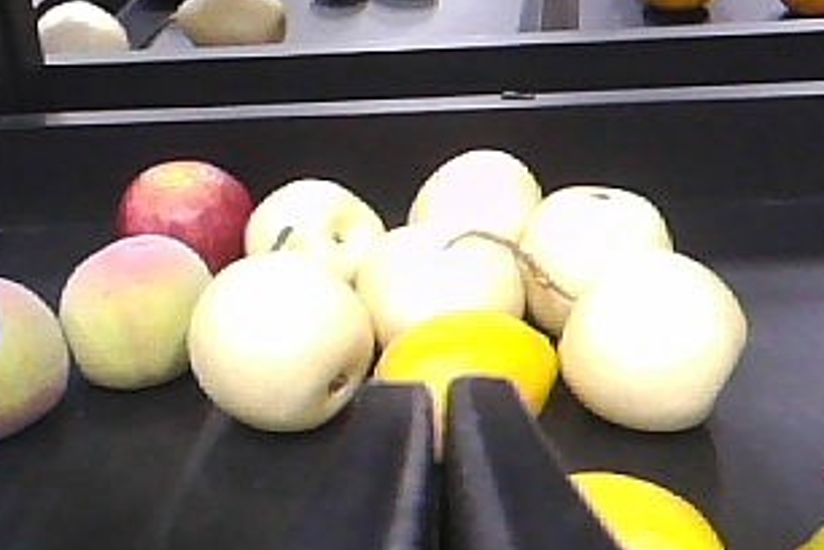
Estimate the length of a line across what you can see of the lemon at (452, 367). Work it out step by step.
Real size ~ 8.0 cm
Endpoints: (381, 377), (557, 353)
Apparent size = sqrt((557 - 381)**2 + (377 - 353)**2) = 178 px
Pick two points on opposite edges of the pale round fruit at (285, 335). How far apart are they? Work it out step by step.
Real size ~ 8.0 cm
Endpoints: (216, 405), (341, 279)
Apparent size = sqrt((341 - 216)**2 + (405 - 279)**2) = 177 px
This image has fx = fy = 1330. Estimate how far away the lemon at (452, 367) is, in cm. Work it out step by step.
Depth = focal length * real size / apparent size = 1330 * 8.0 / 178 = 59.8 cm
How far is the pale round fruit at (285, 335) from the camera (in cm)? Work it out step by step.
Depth = focal length * real size / apparent size = 1330 * 8.0 / 177 = 60.1 cm
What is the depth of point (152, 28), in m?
1.251
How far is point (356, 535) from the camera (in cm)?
8.8
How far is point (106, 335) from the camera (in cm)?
64.7
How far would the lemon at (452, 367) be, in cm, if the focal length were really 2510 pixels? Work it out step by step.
Depth = focal length * real size / apparent size = 2510 * 8.0 / 178 = 112.8 cm
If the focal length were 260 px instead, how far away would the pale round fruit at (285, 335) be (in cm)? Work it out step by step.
Depth = focal length * real size / apparent size = 260 * 8.0 / 177 = 11.8 cm
